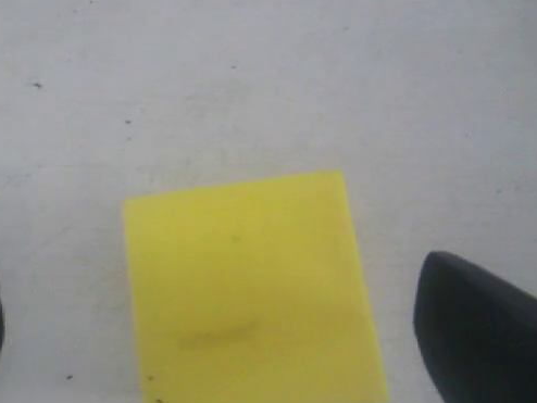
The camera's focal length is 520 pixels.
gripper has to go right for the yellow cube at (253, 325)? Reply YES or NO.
YES

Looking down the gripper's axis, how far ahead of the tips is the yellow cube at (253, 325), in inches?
0.5 in

